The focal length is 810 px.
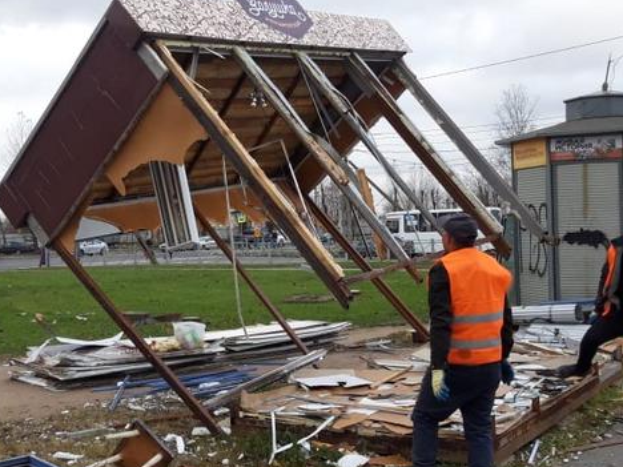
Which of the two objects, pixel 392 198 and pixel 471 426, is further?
pixel 392 198

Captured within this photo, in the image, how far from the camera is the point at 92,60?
6427mm

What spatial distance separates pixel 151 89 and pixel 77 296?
15.1 meters

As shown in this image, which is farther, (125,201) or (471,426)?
(125,201)

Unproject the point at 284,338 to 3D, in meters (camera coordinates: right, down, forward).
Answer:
(-0.35, 1.32, 10.24)

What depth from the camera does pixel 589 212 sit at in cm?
1245

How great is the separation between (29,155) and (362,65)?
313 centimetres

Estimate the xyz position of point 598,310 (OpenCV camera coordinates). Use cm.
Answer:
(239, 64, 694)

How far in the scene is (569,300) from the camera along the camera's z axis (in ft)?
41.4

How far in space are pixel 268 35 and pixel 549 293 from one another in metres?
7.78

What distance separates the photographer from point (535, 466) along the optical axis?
5754mm

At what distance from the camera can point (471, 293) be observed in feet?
15.9

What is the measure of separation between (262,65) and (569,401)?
381cm

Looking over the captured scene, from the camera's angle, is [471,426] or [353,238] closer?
[471,426]

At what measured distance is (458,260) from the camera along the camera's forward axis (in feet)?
16.0

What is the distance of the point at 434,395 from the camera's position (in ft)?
16.1

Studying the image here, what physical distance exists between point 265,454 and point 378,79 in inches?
152

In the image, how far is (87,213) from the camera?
8.75 meters

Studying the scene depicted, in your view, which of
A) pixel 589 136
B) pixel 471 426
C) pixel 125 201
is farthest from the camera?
pixel 589 136

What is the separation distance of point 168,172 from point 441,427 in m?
3.17

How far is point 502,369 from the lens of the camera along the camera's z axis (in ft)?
18.1

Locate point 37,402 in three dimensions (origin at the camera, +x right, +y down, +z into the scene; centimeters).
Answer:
(-276, 170, 809)

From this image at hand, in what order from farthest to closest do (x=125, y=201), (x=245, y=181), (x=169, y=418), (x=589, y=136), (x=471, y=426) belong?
(x=589, y=136), (x=125, y=201), (x=169, y=418), (x=245, y=181), (x=471, y=426)
